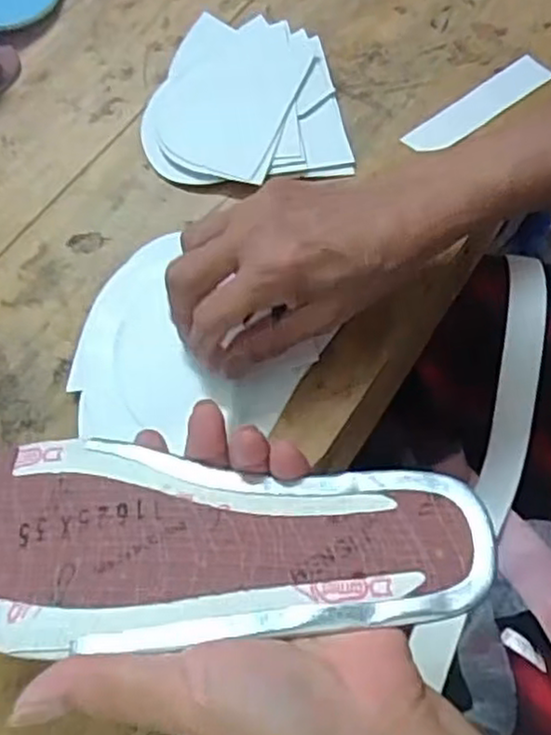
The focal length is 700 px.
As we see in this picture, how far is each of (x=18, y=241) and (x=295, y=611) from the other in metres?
0.290

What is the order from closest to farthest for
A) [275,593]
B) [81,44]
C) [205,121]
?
[275,593] < [205,121] < [81,44]

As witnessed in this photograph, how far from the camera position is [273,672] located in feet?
0.832

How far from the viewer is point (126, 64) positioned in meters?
0.491

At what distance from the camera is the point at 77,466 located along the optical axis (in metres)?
0.307

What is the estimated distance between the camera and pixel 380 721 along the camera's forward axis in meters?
0.247

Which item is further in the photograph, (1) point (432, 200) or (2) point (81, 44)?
(2) point (81, 44)

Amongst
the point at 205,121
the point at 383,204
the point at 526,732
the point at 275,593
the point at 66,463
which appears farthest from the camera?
the point at 205,121

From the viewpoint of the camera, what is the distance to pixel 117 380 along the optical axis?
38.9 cm

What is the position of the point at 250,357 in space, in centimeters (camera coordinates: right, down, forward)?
(-1.2, -0.6, 35.6)

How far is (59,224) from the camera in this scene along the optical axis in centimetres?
44.2

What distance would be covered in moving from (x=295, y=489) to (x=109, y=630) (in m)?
0.087

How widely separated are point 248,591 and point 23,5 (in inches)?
18.17

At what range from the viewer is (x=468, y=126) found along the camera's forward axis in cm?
43.8

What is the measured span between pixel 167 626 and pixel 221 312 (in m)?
0.135

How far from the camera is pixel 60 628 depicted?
27.5cm

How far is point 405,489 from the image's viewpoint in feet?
0.985

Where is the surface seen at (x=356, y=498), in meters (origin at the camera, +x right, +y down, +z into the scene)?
(0.034, 0.054, 0.299)

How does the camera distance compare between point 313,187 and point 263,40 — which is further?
point 263,40

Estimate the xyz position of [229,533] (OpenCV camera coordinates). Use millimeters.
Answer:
(-18, 64, 288)

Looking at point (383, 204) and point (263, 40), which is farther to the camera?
point (263, 40)

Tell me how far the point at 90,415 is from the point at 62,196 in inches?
6.16

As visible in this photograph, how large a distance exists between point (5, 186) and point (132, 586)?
0.298 metres
